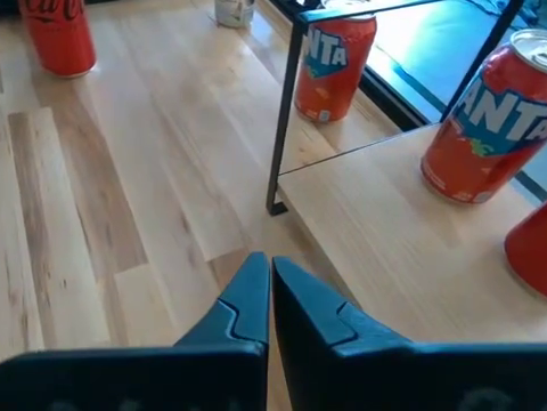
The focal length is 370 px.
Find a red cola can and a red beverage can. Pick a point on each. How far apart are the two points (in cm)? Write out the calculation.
Red cola can: at (55, 17), depth: about 38.2 cm
Red beverage can: at (530, 89), depth: about 22.5 cm
Difference in the image plane: about 39.3 cm
Depth difference = 38.2 - 22.5 = 15.7 cm
Straight-line distance = sqrt(difference in the image plane^2 + depth difference^2) = sqrt(39.3^2 + 15.7^2) = 42.3 cm
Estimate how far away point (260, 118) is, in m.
0.430
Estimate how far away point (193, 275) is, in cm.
30.7
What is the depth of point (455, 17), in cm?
259.4
